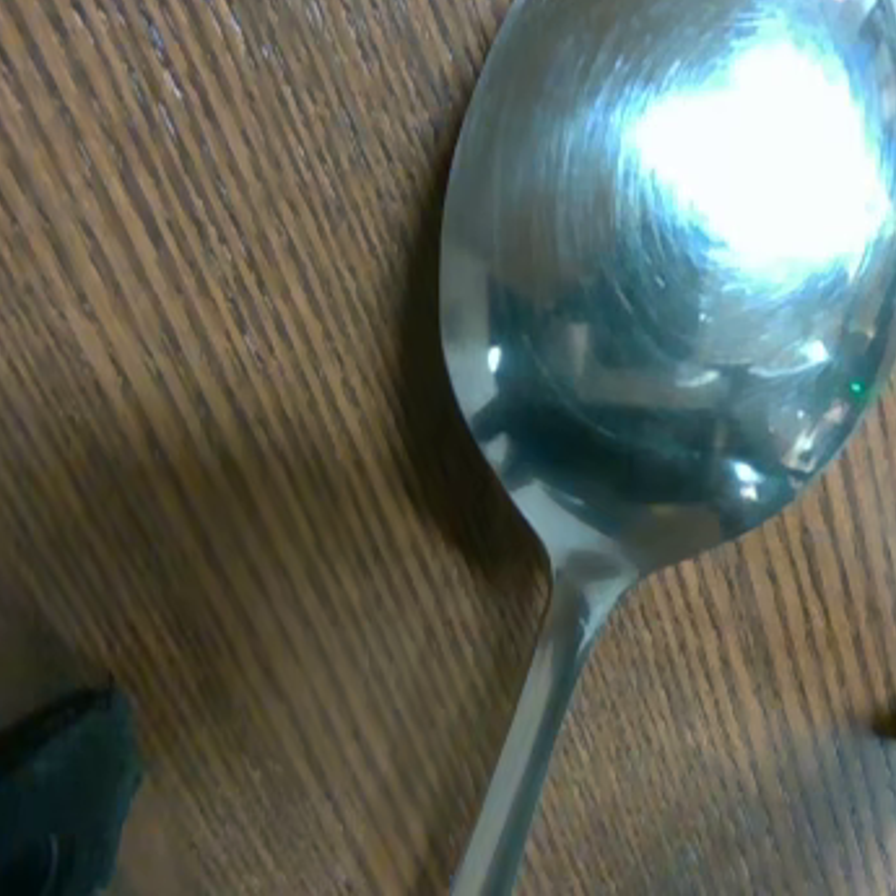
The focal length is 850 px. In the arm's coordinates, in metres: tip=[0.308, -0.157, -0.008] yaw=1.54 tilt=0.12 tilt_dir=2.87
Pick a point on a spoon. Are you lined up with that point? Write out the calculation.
Spoon: pixel (697, 185)
Going straight down, the gripper lands at: (522, 718)
Offset right in the picture ~ 0.015 m
Offset up in the picture ~ 0.059 m
Picture right, in the arm's axes = (cos(yaw), sin(yaw)) = (cos(1.54), sin(1.54)) = (0.031, 1.000)
Picture up, in the arm's axes = (-sin(yaw), cos(yaw)) = (-1.000, 0.031)
Move = offset right * picture right + offset up * picture up = 0.015 * (0.031, 1.000) + 0.059 * (-1.000, 0.031) = (-0.059, 0.017) m
Target = tip + move = (0.308, -0.157) + (-0.059, 0.017) = (0.249, -0.140) m
Distance to move = sqrt((-0.059)**2 + 0.017**2) = 0.061 m
Lined up (within 0.02 m)? 0.061 >= 0.02, so no
